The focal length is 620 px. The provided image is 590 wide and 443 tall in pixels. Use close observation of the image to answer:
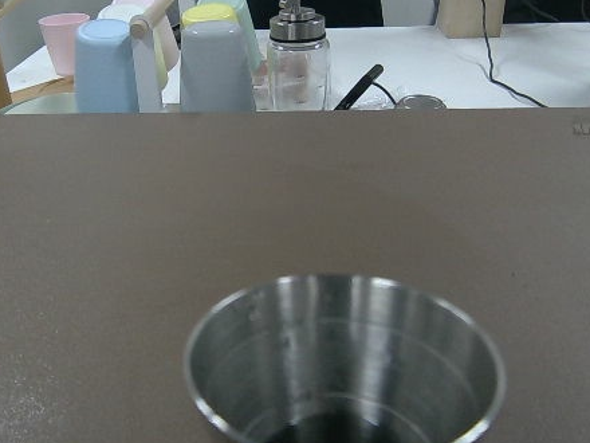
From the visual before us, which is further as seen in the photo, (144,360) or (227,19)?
(227,19)

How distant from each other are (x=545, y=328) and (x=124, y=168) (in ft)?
0.959

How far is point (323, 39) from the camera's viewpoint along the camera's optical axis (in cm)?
56.4

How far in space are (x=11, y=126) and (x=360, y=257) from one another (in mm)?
333

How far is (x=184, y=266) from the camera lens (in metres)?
0.339

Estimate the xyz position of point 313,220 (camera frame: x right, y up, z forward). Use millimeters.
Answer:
(11, 1, 378)

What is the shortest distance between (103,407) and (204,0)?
510mm

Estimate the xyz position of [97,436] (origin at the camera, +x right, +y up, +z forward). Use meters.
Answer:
(-0.077, -0.084, 0.245)

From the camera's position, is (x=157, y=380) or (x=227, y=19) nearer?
(x=157, y=380)

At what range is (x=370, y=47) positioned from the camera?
3.434 ft

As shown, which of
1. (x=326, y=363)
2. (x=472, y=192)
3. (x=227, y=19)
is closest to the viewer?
(x=326, y=363)

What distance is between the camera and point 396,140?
1.554ft

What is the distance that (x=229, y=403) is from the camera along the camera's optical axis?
0.231 metres

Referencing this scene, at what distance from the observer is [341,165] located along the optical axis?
1.444 feet

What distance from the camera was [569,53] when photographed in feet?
3.267

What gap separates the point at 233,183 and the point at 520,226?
7.17 inches

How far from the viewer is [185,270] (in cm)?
33.7

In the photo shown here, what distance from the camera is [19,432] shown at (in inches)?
9.71

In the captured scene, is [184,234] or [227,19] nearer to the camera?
[184,234]

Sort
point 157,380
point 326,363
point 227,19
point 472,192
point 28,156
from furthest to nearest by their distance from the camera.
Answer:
point 227,19 → point 28,156 → point 472,192 → point 157,380 → point 326,363

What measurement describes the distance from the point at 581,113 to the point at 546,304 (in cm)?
26.5

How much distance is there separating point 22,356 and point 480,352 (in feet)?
0.651

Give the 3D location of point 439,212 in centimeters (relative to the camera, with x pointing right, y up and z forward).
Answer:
(8.7, 0.5, 38.3)
